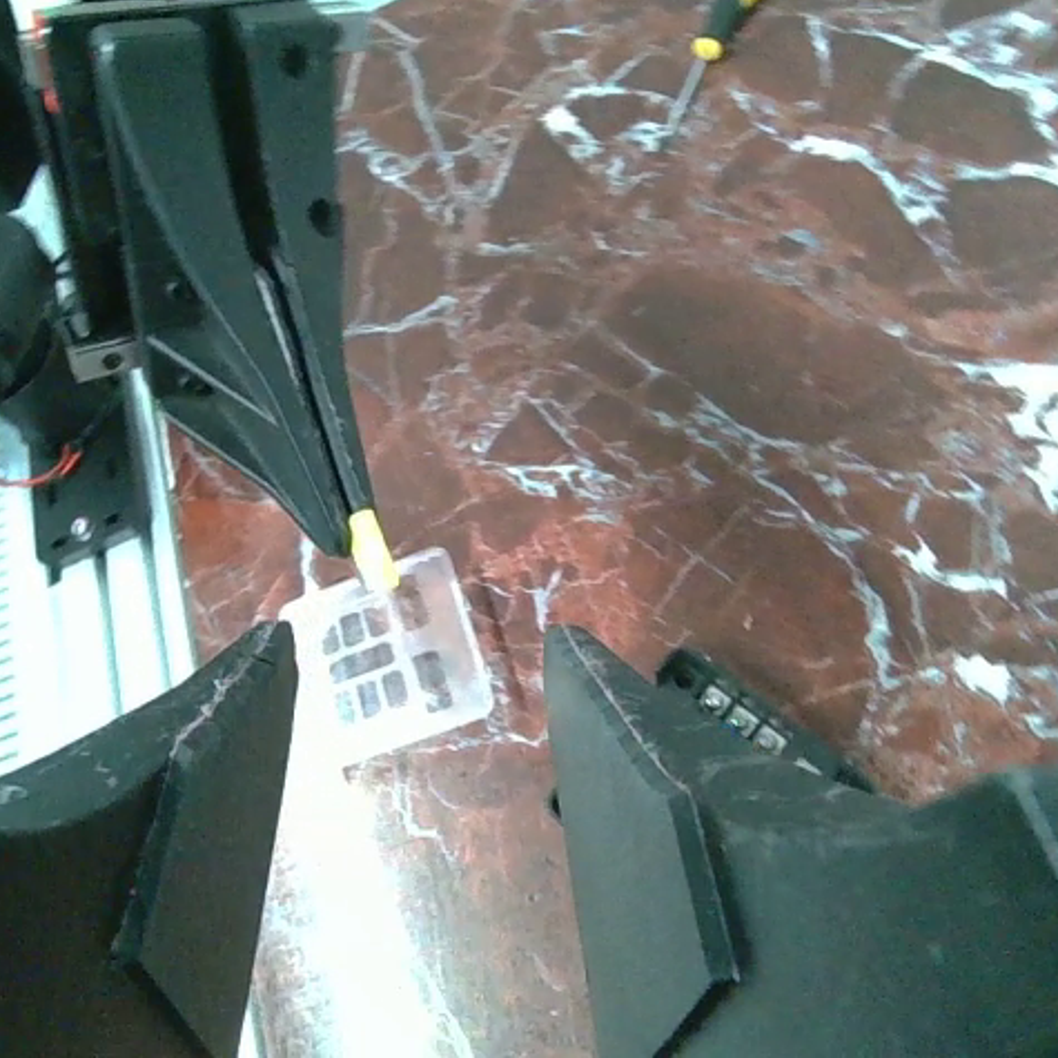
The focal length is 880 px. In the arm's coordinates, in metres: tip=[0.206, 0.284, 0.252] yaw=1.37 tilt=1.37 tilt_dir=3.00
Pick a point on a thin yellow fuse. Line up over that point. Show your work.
Thin yellow fuse: pixel (370, 555)
Where the gripper would land: (568, 839)
Error right in the picture ≈ -0.020 m
Error up in the picture ≈ 0.039 m
Picture right, in the arm's axes = (cos(yaw), sin(yaw)) = (cos(1.37), sin(1.37)) = (0.199, 0.980)
Picture up, in the arm's axes = (-sin(yaw), cos(yaw)) = (-0.980, 0.199)
Move = error right × picture right + error up × picture up = -0.020 × (0.199, 0.980) + 0.039 × (-0.980, 0.199) = (-0.042, -0.012) m
Goal = tip + move = (0.206, 0.284) + (-0.042, -0.012) = (0.164, 0.272) m
Distance to move = √((-0.042)² + (-0.012)²) = 0.044 m
Lined up already (within 0.02 m)? 0.044 ≥ 0.02, so no
